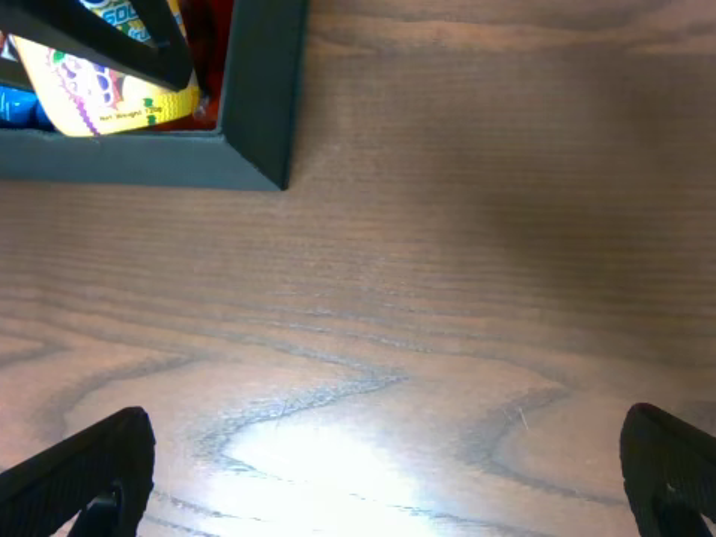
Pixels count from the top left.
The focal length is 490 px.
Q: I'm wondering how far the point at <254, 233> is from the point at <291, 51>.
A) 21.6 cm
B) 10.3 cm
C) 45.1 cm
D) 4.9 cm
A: B)
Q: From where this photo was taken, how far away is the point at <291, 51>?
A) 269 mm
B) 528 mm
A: A)
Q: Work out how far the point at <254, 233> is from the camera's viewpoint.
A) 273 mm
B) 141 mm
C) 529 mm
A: A)
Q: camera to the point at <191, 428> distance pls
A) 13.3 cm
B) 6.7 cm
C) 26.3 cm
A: C)
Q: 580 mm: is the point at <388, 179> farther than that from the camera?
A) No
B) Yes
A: A)
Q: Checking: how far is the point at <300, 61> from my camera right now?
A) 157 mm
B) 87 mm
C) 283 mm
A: C)
